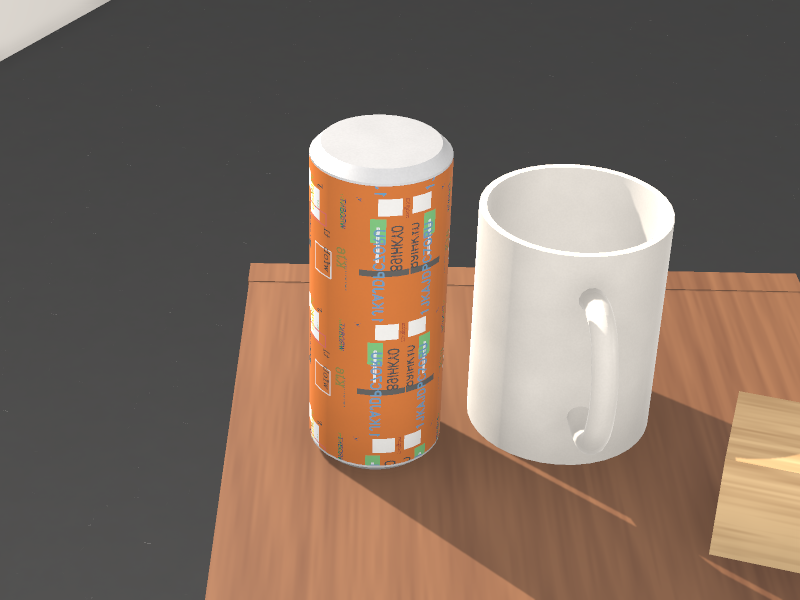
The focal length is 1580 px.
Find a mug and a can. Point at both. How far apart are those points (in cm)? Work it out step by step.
Mug: pixel (565, 310), depth ≈ 60.0 cm
Can: pixel (378, 288), depth ≈ 58.2 cm
Difference in the image plane ≈ 7.1 cm
Depth difference = 60.0 - 58.2 = 1.8 cm
Total distance = √(difference in the image plane² + depth difference²) = √(7.1² + 1.8²) = 7.3 cm
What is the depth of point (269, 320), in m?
0.72
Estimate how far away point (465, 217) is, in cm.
353.9
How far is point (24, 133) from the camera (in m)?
3.84
